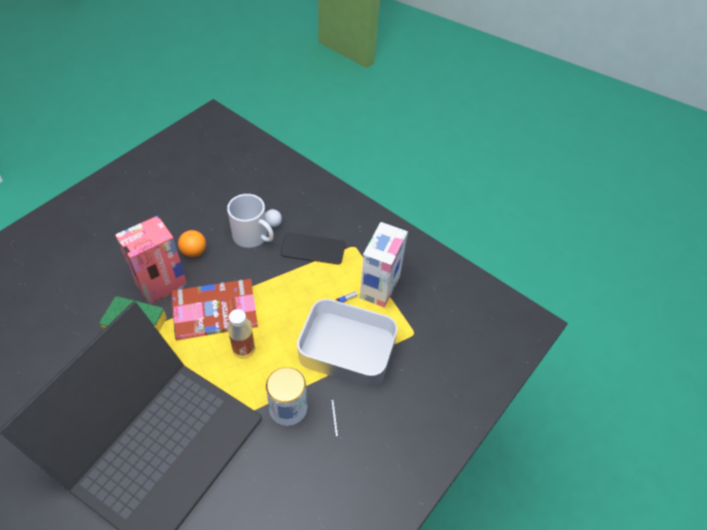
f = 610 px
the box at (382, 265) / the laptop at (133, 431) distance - 1.9 feet
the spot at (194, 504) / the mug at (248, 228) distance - 2.0 feet
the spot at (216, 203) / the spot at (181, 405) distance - 1.8 feet
